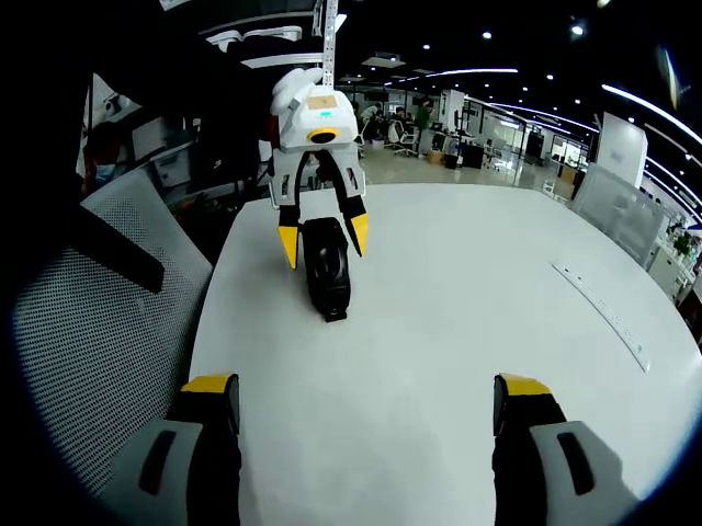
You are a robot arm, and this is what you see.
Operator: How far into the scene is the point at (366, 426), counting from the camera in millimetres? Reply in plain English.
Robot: The point at (366, 426) has a depth from the camera of 155 mm.
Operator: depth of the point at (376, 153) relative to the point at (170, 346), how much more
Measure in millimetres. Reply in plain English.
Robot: Along the optical axis, the point at (376, 153) is offset behind the point at (170, 346) by 4361 mm.
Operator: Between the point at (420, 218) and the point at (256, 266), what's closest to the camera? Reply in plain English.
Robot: Between the point at (420, 218) and the point at (256, 266), the lens is nearest to the point at (256, 266).
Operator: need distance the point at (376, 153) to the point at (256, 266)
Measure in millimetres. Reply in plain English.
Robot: Straight-line distance, the point at (376, 153) to the point at (256, 266): 4936 mm.
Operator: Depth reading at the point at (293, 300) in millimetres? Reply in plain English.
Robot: The picture puts the point at (293, 300) at a depth of 268 mm.
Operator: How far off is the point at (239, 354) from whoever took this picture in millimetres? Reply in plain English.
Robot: The picture puts the point at (239, 354) at a depth of 204 mm.
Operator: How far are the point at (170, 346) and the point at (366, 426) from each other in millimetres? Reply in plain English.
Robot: The distance of the point at (170, 346) from the point at (366, 426) is about 232 mm.
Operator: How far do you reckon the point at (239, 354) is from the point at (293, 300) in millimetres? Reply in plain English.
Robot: The real-world distance between the point at (239, 354) and the point at (293, 300) is approximately 92 mm.
